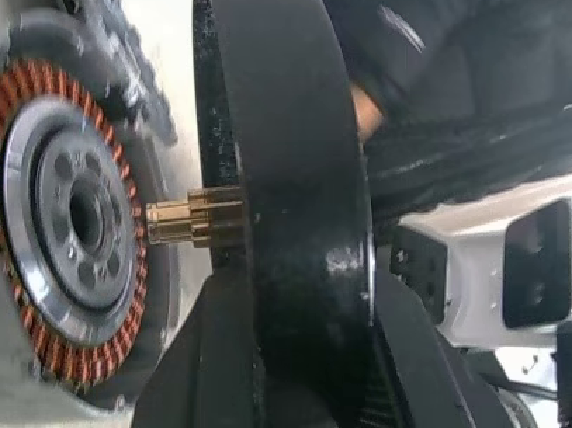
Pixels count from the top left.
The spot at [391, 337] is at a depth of 70 millimeters.
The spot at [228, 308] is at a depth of 76 millimeters.
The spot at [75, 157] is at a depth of 156 millimeters.
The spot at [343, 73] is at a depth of 76 millimeters.
